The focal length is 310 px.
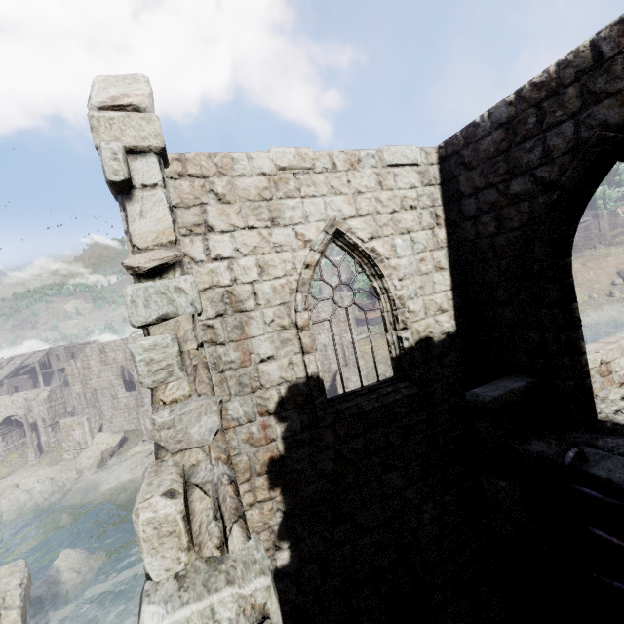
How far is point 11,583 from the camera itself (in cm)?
1255

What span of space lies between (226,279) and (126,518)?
80.2 ft

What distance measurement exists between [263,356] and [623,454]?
4.97m

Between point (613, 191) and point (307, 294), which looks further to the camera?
point (613, 191)

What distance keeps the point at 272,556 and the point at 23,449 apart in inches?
1740

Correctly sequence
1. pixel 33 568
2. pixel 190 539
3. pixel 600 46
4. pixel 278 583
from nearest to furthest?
pixel 190 539 → pixel 600 46 → pixel 278 583 → pixel 33 568

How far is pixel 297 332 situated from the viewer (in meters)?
5.05

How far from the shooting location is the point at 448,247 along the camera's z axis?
629cm

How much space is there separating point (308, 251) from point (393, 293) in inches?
70.2

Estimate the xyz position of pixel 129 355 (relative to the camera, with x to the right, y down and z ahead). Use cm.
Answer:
(-1902, 452, 3247)

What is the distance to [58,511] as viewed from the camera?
23688 millimetres

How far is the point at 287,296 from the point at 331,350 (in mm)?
25153

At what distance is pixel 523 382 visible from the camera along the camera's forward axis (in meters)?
5.11

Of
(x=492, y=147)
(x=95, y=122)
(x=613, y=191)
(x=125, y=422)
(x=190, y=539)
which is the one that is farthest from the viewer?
(x=613, y=191)

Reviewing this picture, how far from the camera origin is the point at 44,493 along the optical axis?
26.3 meters

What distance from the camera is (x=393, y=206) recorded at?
584 cm

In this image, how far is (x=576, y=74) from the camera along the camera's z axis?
13.3ft

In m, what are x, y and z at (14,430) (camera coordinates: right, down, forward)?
(-33.59, 13.36, 35.19)

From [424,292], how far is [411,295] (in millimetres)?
314

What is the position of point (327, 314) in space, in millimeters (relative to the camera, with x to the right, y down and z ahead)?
(1438, 232, 29688)

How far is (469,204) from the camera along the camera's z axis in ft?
19.2

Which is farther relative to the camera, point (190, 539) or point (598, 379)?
point (598, 379)
